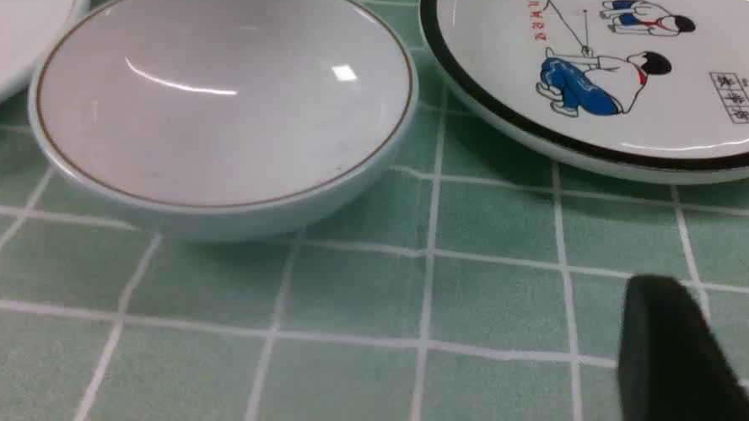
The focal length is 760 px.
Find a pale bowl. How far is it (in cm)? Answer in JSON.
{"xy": [223, 100], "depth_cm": 30.9}
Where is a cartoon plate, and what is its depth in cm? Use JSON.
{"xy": [632, 49], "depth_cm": 39.4}
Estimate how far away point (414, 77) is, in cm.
31.2
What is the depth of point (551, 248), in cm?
30.8
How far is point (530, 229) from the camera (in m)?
0.314
